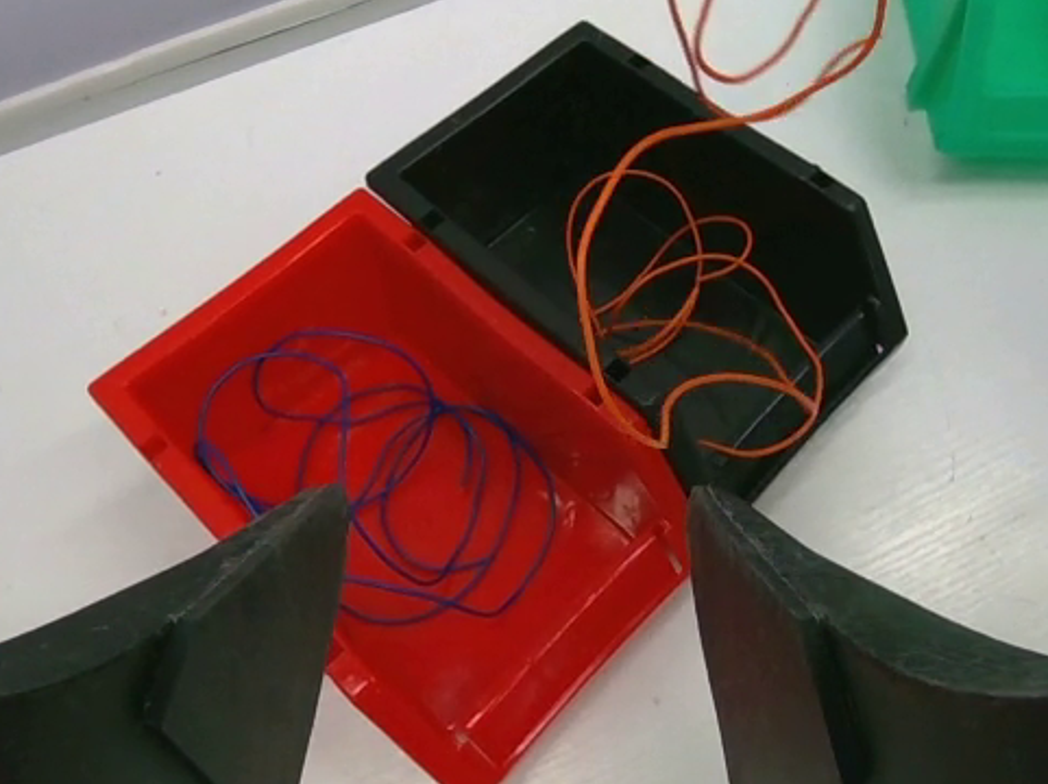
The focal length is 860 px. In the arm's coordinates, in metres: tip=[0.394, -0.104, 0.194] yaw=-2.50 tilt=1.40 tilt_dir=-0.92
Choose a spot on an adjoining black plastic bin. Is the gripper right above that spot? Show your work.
Adjoining black plastic bin: pixel (491, 179)
Where the gripper would land: (552, 674)
Error right in the picture: about -0.025 m
Error up in the picture: about 0.202 m
Picture right, in the arm's axes = (cos(yaw), sin(yaw)) = (cos(-2.50), sin(-2.50)) = (-0.801, -0.598)
Picture up, in the arm's axes = (-sin(yaw), cos(yaw)) = (0.598, -0.801)
Move = error right * picture right + error up * picture up = -0.025 * (-0.801, -0.598) + 0.202 * (0.598, -0.801) = (0.141, -0.147) m
New position = tip + move = (0.394, -0.104) + (0.141, -0.147) = (0.535, -0.251) m
Length of the move = sqrt(0.141^2 + (-0.147)^2) = 0.204 m
Lined up (within 0.02 m)? 0.204 >= 0.02, so no
